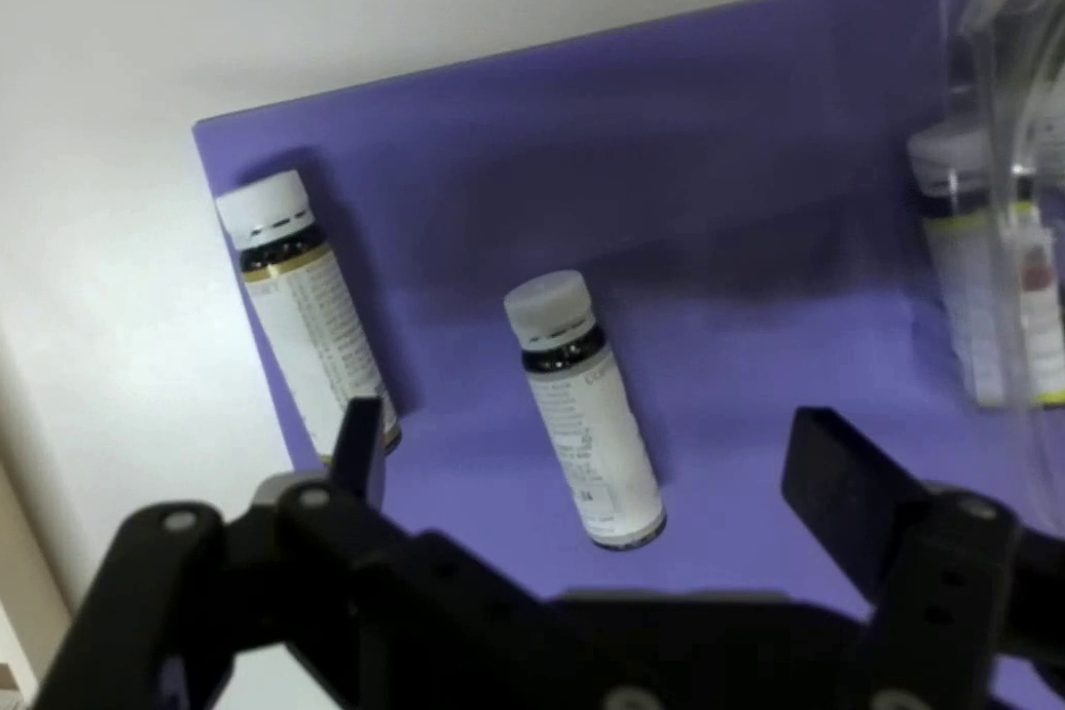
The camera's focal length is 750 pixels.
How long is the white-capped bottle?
roughly 8.0 cm
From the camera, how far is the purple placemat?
roughly 19.8 cm
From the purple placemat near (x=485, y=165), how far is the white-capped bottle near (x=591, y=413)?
roughly 7.1 cm
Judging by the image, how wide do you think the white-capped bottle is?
roughly 2.3 cm
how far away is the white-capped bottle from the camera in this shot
roughly 19.7 cm
